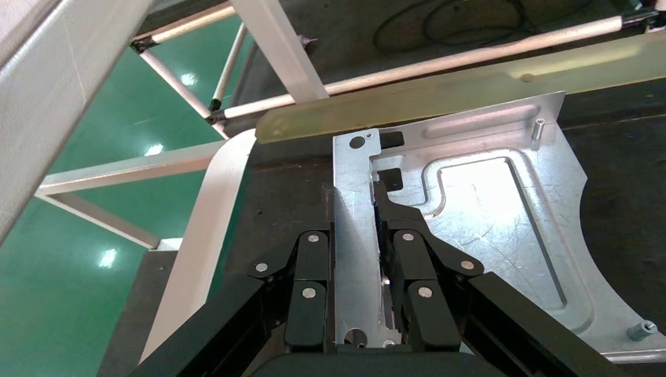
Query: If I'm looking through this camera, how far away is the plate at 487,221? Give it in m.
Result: 0.173 m
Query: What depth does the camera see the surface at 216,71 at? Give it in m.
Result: 1.329 m
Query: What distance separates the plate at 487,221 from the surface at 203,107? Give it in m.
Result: 0.962 m
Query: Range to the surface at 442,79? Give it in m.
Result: 0.275 m
